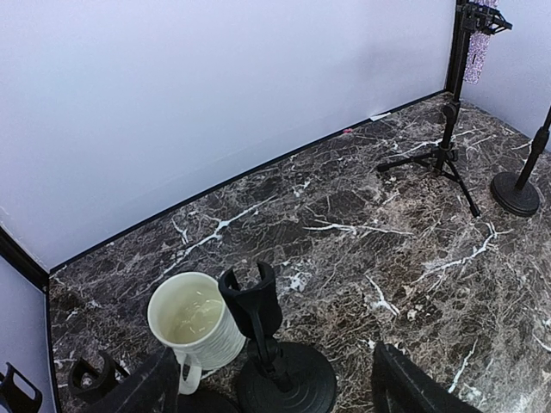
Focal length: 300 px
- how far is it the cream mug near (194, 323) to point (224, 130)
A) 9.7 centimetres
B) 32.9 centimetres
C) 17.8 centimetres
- B
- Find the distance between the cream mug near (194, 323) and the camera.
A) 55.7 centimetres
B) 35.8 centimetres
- B
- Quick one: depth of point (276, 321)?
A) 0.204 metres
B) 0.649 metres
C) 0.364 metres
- A
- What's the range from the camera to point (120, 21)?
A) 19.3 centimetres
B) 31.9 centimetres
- B
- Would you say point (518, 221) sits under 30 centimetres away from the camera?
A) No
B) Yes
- A
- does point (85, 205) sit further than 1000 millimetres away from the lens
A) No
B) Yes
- A
